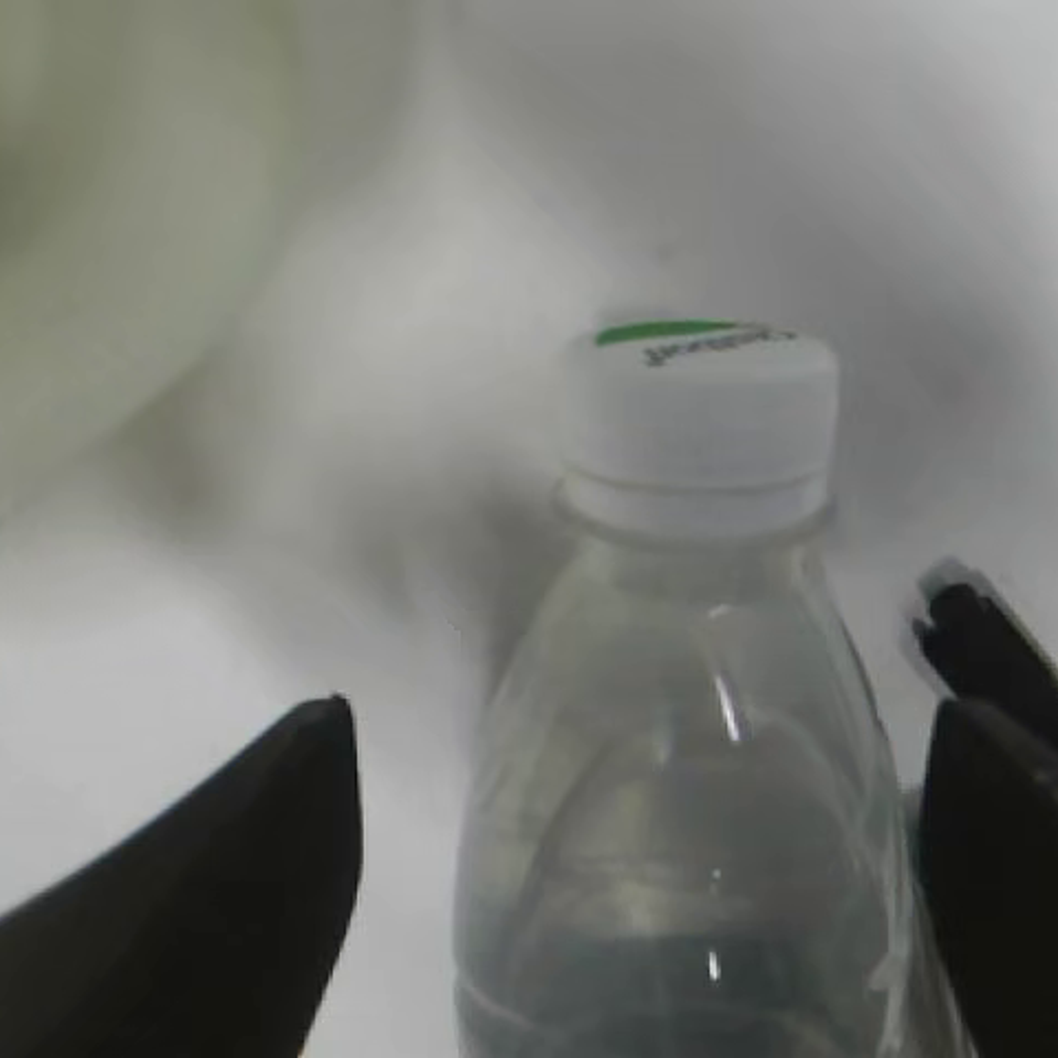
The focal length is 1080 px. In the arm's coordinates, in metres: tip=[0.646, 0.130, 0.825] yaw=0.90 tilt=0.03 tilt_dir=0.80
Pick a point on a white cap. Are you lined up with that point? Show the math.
White cap: pixel (695, 424)
Where the gripper would land: (624, 614)
Offset right in the picture ≈ 0.010 m
Offset up in the picture ≈ 0.029 m
Picture right, in the arm's axes = (cos(yaw), sin(yaw)) = (cos(0.90), sin(0.90)) = (0.622, 0.783)
Picture up, in the arm's axes = (-sin(yaw), cos(yaw)) = (-0.783, 0.622)
Move = offset right · picture right + offset up · picture up = 0.010 · (0.622, 0.783) + 0.029 · (-0.783, 0.622) = (-0.016, 0.026) m
New position = tip + move = (0.646, 0.130) + (-0.016, 0.026) = (0.630, 0.156) m
Length of the move = √((-0.016)² + 0.026²) = 0.031 m
Lined up (within 0.02 m)? 0.031 ≥ 0.02, so no
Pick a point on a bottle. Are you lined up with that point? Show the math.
Bottle: pixel (686, 880)
Where the gripper would land: (624, 614)
Offset right in the picture ≈ 0.011 m
Offset up in the picture ≈ -0.044 m
Picture right, in the arm's axes = (cos(yaw), sin(yaw)) = (cos(0.90), sin(0.90)) = (0.622, 0.783)
Picture up, in the arm's axes = (-sin(yaw), cos(yaw)) = (-0.783, 0.622)
Move = offset right · picture right + offset up · picture up = 0.011 · (0.622, 0.783) + (-0.044) · (-0.783, 0.622) = (0.041, -0.019) m
New position = tip + move = (0.646, 0.130) + (0.041, -0.019) = (0.687, 0.111) m
Length of the move = √(0.041² + (-0.019)²) = 0.045 m
Lined up (within 0.02 m)? 0.045 ≥ 0.02, so no
